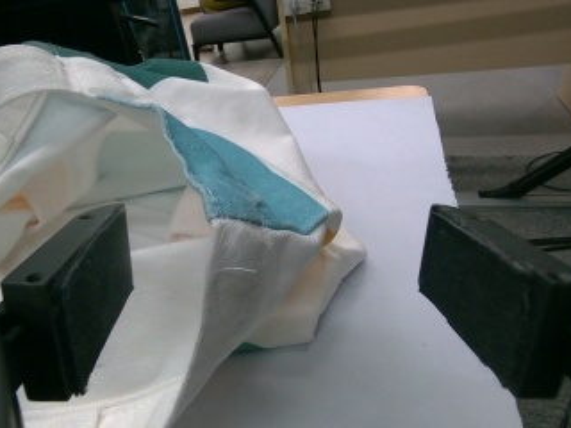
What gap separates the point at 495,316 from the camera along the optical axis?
0.078 metres

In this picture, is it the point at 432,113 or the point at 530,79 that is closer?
the point at 432,113

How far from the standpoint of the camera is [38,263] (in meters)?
0.067

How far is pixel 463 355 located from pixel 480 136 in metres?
1.802

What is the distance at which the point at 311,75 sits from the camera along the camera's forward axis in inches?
61.98

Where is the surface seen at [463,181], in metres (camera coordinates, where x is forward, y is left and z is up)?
(1.519, -0.666, 0.125)

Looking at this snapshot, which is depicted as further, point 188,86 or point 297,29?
point 297,29

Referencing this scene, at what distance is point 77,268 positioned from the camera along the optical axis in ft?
0.224

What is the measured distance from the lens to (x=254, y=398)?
18.2 cm

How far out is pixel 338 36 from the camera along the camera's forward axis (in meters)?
1.467

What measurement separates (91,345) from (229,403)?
0.417 ft

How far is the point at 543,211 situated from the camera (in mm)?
1314

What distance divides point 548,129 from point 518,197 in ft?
1.834

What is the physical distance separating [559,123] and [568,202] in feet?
1.944

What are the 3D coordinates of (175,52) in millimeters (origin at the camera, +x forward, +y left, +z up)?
(1976, 574, 843)

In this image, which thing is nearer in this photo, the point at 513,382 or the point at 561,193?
the point at 513,382

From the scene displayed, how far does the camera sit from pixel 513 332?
0.073 m

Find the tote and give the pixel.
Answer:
[234, 268]
